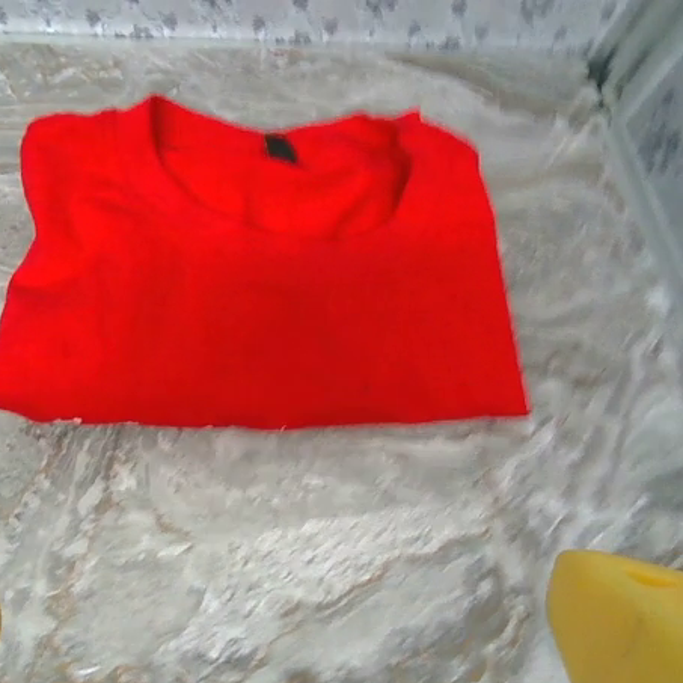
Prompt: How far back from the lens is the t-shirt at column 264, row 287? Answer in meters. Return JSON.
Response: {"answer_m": 0.271}

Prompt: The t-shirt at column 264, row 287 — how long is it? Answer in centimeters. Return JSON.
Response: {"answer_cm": 23.6}

